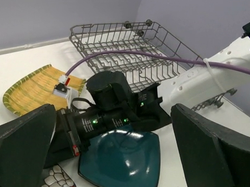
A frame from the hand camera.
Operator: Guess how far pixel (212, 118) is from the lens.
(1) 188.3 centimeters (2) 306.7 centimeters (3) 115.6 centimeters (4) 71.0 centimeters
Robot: (4)
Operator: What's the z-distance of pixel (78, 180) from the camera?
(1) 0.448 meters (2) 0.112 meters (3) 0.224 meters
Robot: (1)
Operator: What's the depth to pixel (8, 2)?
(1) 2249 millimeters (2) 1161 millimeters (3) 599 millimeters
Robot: (3)
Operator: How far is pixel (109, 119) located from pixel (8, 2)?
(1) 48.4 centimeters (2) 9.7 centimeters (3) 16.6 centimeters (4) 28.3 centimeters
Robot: (1)
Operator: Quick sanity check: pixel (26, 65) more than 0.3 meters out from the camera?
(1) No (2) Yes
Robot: (2)
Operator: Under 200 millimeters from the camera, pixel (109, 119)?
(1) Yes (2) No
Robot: (2)
